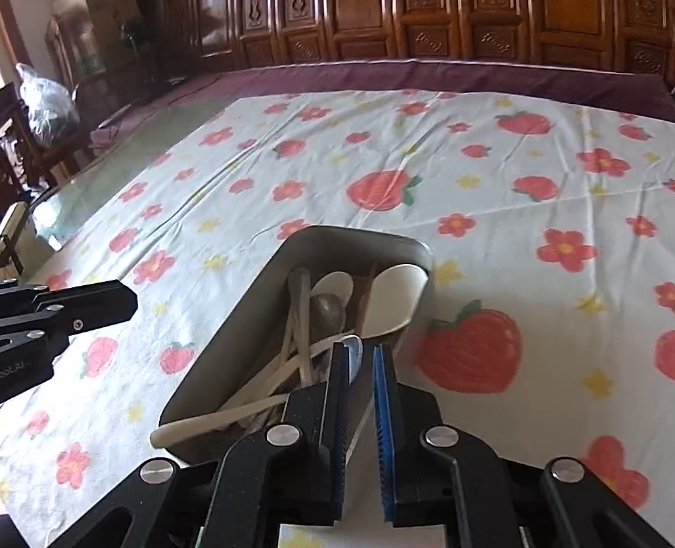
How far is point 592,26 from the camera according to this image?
83.1 cm

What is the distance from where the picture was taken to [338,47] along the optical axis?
128.0cm

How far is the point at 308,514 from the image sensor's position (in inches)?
2.71

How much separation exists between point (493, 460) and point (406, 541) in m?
0.169

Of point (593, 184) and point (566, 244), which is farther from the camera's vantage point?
point (593, 184)

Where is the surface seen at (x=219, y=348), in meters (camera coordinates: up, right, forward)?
(-0.051, -0.081, 0.267)

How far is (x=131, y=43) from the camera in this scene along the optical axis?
1389mm

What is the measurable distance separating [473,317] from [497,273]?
0.052 metres

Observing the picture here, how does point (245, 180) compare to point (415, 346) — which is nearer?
point (415, 346)

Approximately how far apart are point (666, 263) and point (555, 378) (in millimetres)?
171

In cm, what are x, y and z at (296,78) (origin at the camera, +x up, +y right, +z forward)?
(63.2, -14.1, 120.4)

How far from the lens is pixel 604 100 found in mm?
736

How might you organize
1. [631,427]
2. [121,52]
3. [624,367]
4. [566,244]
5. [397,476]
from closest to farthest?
[397,476]
[631,427]
[624,367]
[566,244]
[121,52]

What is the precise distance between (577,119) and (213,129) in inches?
24.91

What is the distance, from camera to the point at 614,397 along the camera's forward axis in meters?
0.217

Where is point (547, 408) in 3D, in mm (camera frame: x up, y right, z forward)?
(-90, 136, 229)

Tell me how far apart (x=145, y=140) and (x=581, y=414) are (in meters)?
0.898

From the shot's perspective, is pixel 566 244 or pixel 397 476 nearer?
pixel 397 476

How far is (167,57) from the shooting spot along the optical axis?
1683mm

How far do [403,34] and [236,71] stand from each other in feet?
2.501

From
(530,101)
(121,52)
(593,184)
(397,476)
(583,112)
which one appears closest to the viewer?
(397,476)

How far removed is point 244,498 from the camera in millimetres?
64

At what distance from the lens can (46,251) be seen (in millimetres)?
538
